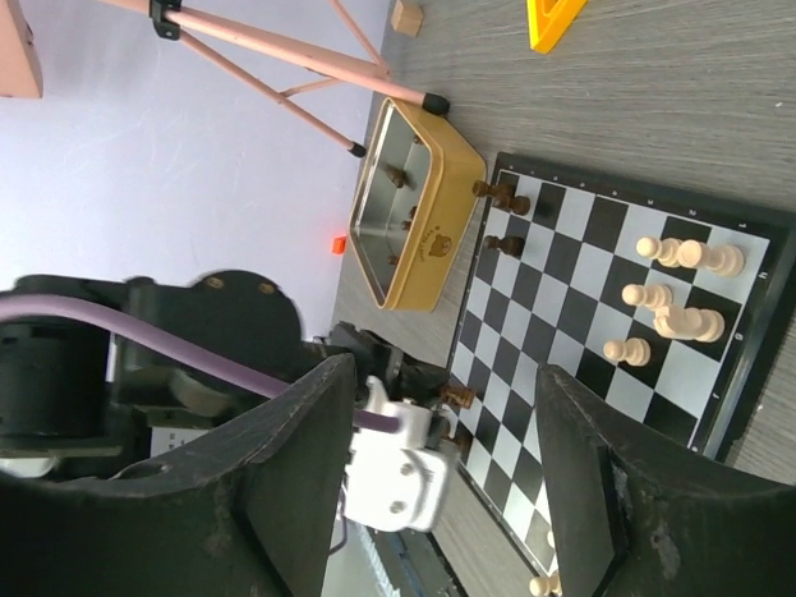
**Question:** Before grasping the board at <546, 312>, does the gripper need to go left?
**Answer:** No.

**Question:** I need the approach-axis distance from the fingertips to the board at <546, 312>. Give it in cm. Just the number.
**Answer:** 17.3

